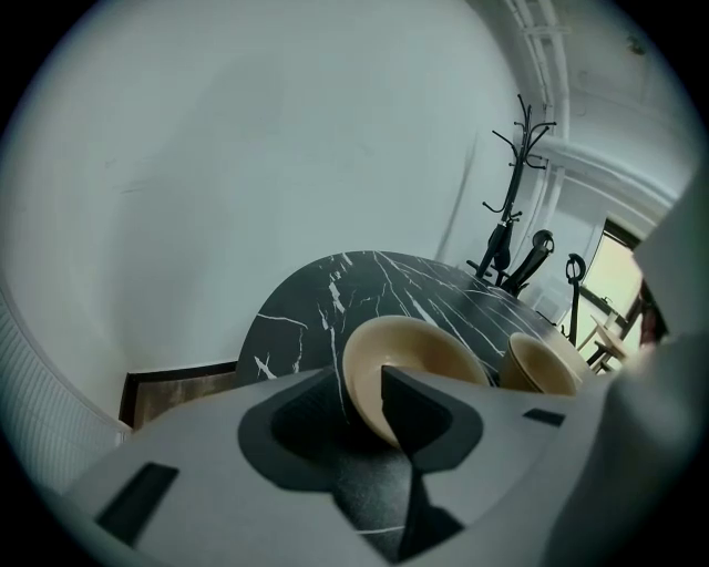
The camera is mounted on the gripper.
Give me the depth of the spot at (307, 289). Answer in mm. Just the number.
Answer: 255
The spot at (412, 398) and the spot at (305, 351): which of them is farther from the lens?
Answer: spot at (305, 351)
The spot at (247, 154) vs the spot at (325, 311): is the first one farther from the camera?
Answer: Yes
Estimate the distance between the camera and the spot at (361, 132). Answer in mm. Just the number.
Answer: 481
